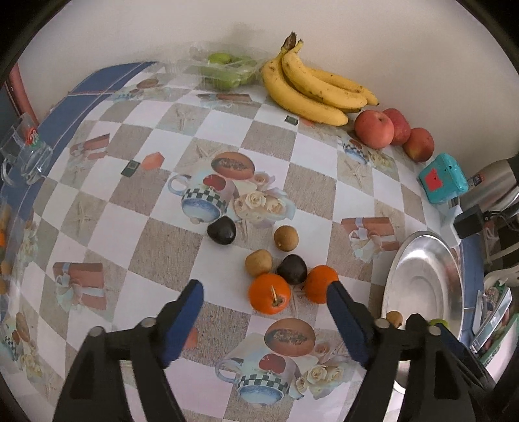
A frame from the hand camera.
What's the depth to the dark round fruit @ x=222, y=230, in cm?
about 18.0 cm
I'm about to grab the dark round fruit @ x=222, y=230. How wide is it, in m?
about 0.026 m
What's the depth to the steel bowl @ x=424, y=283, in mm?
about 224 mm
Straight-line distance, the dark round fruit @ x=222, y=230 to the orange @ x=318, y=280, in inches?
about 3.8 in
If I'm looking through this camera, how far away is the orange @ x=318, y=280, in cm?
about 17.0 cm
